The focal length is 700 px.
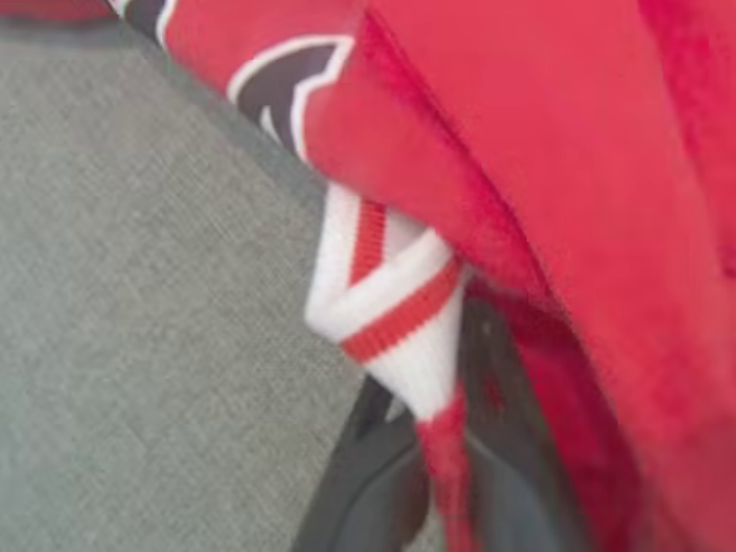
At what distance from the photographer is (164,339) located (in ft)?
0.67

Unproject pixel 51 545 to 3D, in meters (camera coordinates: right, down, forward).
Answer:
(-0.090, 0.078, 0.211)

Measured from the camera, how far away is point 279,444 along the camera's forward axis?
180 mm

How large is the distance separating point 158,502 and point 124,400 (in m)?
0.03

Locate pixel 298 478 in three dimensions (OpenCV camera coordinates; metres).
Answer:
(-0.017, 0.050, 0.175)

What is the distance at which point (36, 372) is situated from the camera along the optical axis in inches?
8.86

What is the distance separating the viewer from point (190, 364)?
19.7cm

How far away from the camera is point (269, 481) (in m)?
0.18

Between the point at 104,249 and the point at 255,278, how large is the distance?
0.06 meters

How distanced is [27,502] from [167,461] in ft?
0.18

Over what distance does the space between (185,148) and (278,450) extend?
0.10 metres

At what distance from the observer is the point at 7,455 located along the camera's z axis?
0.23 metres

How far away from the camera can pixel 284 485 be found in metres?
0.18

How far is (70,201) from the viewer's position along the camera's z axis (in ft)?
0.76

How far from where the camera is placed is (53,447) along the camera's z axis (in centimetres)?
21.7

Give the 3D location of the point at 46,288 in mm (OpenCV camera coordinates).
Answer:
(-100, 4, 229)
